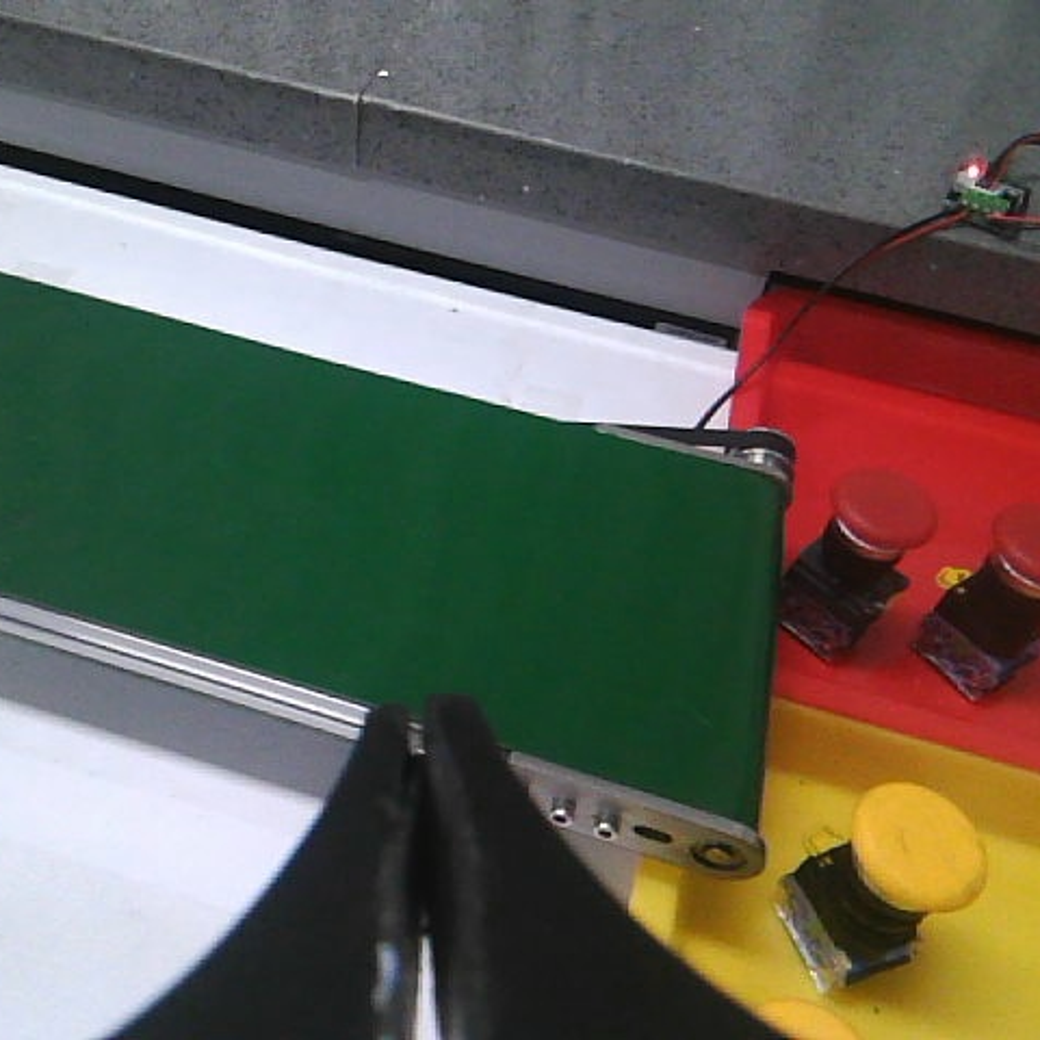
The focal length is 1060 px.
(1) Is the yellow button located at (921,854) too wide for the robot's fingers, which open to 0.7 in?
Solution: Yep.
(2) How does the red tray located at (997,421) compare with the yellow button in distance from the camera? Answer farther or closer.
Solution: Farther.
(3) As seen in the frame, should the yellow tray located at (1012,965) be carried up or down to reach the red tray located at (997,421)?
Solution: Up.
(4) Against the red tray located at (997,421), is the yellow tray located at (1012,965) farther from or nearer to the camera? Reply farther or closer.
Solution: Closer.
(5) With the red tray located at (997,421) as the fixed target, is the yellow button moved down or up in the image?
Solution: Up.
